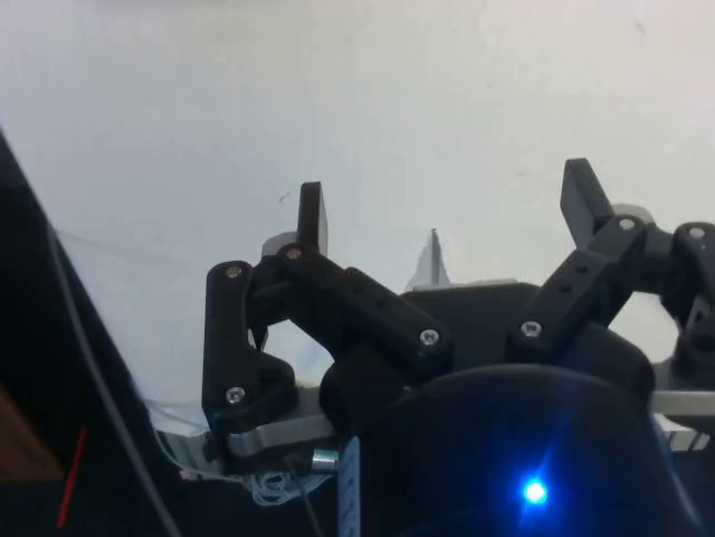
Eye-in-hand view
What's the depth of point column 46, row 360 in this frame? No need to be exact. Don't use digits.
one thousand six hundred fifty-nine millimetres
240 millimetres — is point column 39, row 33 closer than that to the camera? Return a boolean.
false
Give me the range from the camera to point column 315, row 59. No need to be exact. Don't use digits.
five hundred fifty millimetres
Find the real distance, not the image one, between point column 77, row 483 and point column 364, row 79. No need to be exact. Don't use digits.
one thousand five hundred eleven millimetres
